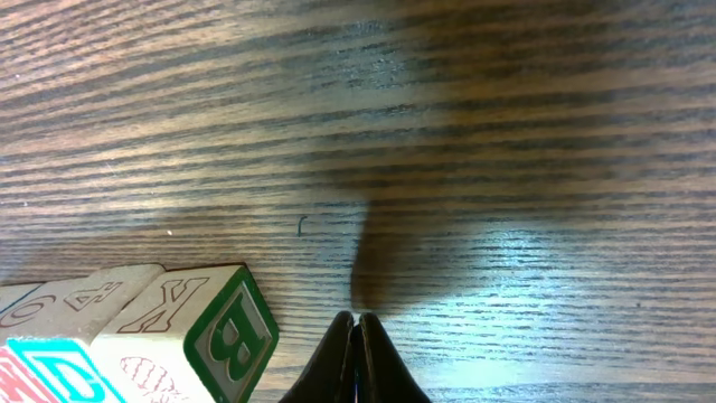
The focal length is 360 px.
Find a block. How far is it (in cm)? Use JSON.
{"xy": [185, 346], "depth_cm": 8.0}
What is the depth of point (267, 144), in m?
0.08
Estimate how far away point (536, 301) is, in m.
0.09
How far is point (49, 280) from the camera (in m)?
0.13
